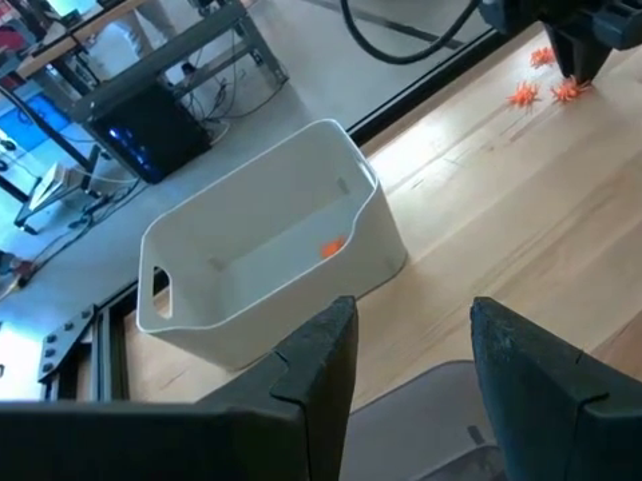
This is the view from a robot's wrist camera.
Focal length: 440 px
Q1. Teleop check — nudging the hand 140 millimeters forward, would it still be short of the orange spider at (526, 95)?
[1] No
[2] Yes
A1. [2] Yes

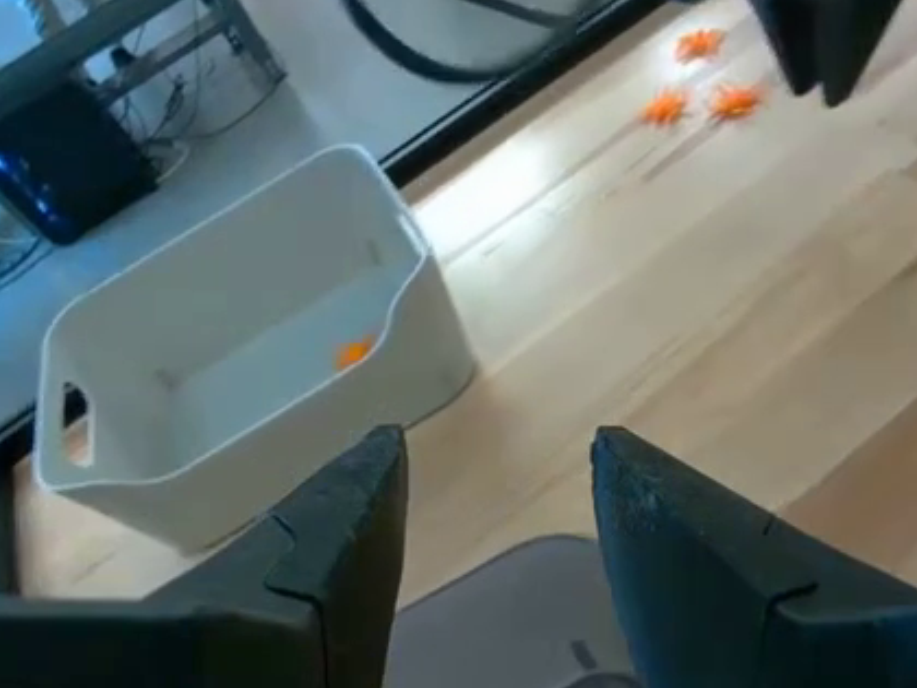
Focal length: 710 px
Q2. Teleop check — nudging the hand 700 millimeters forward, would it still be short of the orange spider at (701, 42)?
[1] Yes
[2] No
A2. [2] No

